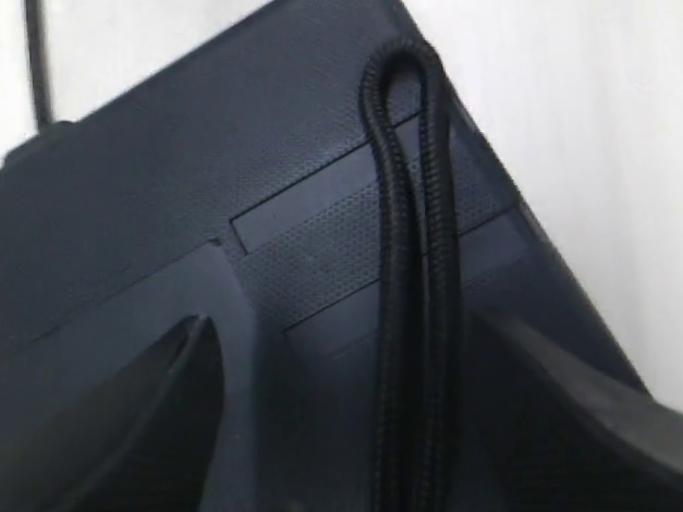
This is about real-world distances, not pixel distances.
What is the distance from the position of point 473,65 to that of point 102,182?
0.469ft

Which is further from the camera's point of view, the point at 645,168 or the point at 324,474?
the point at 645,168

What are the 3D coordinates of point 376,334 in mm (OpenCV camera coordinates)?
(10, 22, 151)

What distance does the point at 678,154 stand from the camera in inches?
7.42

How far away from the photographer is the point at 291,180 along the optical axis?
16.2 cm

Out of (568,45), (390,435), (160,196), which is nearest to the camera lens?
(390,435)

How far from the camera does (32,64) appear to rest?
26.3 centimetres

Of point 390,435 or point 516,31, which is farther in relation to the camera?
point 516,31

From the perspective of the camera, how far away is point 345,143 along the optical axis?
6.27 inches

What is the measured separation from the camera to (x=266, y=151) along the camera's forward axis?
0.541 ft

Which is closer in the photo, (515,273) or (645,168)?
(515,273)

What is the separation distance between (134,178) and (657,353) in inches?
7.26

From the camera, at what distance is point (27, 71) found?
26.5 centimetres

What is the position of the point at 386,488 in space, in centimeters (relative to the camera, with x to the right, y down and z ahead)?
(1.1, 5.9, 14.1)

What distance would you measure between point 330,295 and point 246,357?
0.031m

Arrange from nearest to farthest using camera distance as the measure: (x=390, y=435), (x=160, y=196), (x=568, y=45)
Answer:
(x=390, y=435)
(x=160, y=196)
(x=568, y=45)

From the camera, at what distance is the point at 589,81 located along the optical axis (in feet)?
0.645

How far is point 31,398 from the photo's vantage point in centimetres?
17.6

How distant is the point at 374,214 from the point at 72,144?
10.7 cm

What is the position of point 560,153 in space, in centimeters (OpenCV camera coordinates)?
(8.0, -3.8, 19.7)

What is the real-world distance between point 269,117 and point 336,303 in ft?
0.202

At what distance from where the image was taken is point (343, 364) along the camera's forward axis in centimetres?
15.4

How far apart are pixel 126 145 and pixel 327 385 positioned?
10.1 centimetres
